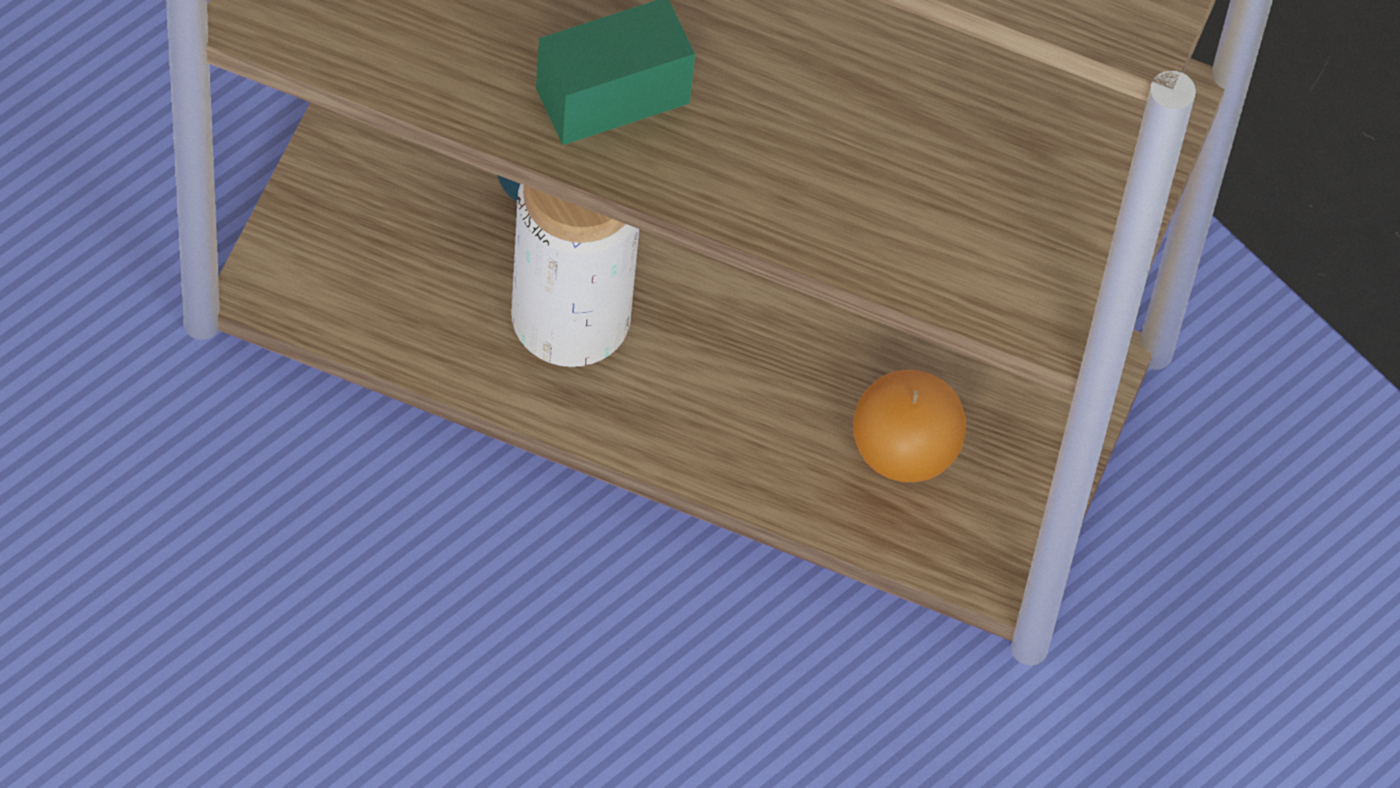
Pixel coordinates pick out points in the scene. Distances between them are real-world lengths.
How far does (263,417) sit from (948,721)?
16.07 inches

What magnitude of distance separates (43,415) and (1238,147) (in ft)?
4.77

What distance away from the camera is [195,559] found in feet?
9.52

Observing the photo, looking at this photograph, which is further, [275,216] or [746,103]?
[275,216]

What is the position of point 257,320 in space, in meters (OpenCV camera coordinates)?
(-0.241, -0.040, 2.953)

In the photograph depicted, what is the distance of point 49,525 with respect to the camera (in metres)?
2.90

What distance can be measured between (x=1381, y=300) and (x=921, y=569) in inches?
49.95

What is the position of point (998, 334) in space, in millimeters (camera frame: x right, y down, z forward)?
(146, -29, 2656)

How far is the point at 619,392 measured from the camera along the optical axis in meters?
2.94

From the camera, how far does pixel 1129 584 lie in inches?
115.19

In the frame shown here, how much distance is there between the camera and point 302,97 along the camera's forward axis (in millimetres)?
2714

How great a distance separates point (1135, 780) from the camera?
2.87 meters

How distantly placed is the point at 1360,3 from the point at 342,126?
141.3 centimetres

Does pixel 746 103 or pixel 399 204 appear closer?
pixel 746 103

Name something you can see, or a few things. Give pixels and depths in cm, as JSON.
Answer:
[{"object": "jar", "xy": [571, 279], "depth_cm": 286.0}]

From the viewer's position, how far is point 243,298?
295.9cm

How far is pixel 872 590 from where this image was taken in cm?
291.5
